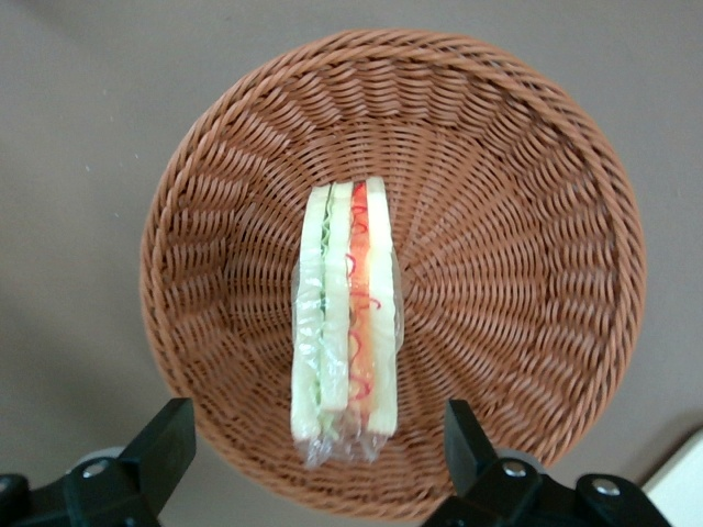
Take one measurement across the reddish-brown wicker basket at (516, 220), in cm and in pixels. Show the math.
True size ≈ 29.0 cm
Edge pixels: (160, 365), (624, 173)
Size in pixels = √((624 − 160)² + (365 − 173)²) = 502 px
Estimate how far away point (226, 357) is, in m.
0.294
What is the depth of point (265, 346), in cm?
30.3
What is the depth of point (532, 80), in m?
0.223
